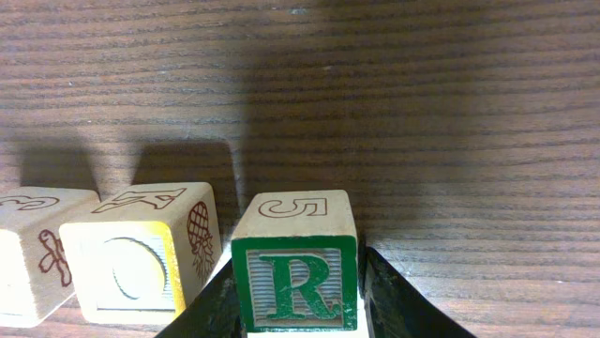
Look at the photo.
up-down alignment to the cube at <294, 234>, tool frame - Up 2.8 cm.
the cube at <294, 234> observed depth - 7.1 cm.
